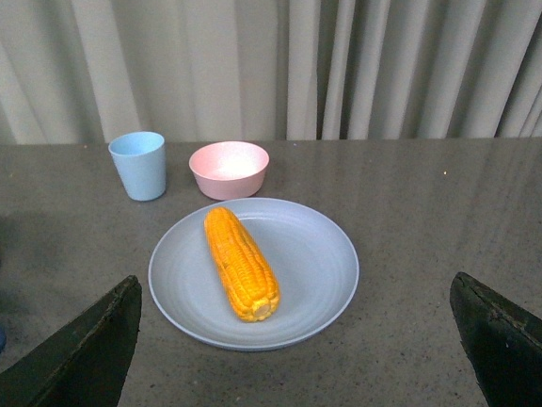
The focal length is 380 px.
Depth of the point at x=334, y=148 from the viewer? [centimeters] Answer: Close to 70.2 centimeters.
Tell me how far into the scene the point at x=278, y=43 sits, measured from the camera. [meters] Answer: Its depth is about 0.640 meters.
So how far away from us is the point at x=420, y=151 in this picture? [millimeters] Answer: Maybe 696 millimeters.
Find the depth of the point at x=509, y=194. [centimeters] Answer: Around 57.1 centimeters.
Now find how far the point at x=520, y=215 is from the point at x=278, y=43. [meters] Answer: Just about 0.458 meters.
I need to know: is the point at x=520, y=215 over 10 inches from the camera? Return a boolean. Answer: True
